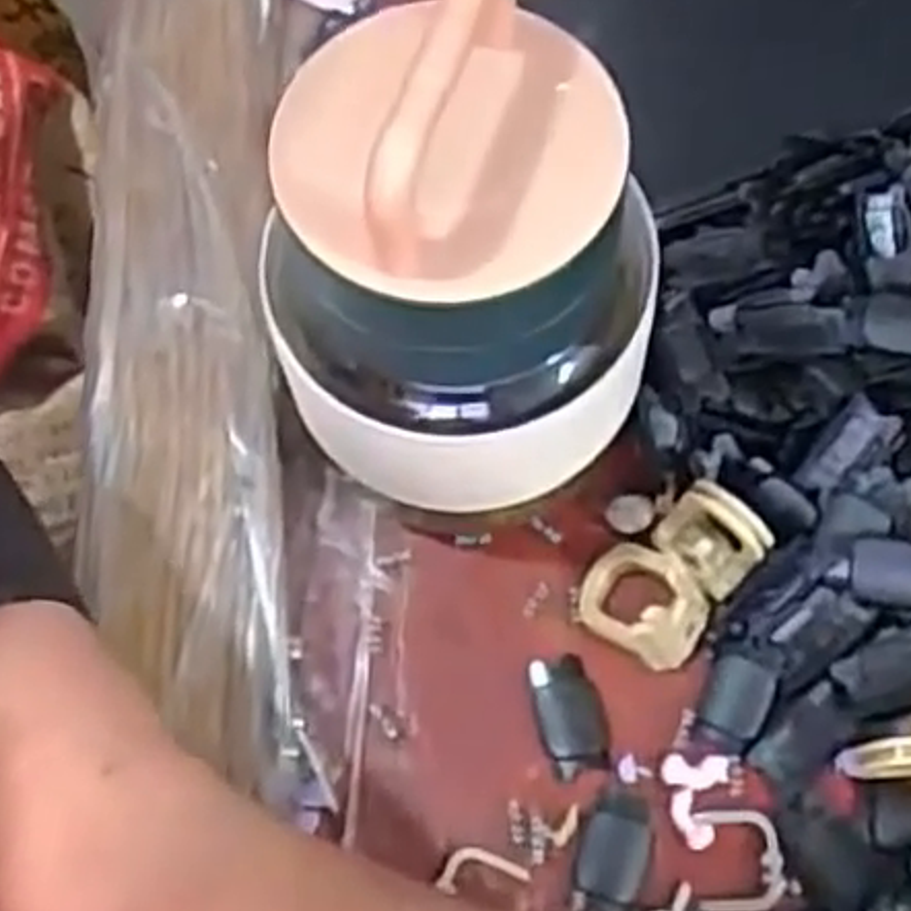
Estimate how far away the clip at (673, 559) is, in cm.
28.2
